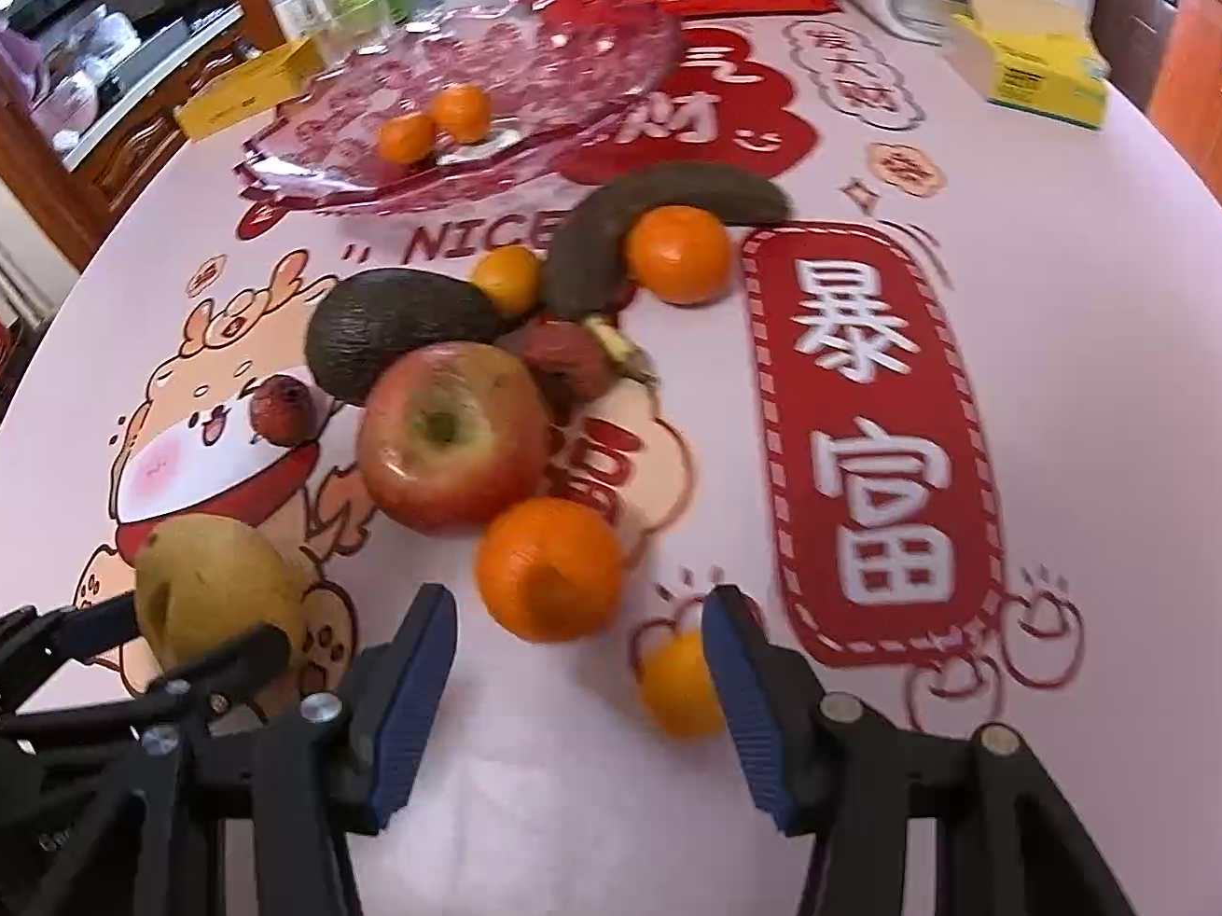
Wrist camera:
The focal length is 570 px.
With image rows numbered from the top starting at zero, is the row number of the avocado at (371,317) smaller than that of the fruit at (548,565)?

Yes

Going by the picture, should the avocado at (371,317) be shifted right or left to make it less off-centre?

Right

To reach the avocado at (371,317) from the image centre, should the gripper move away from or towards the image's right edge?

Away from

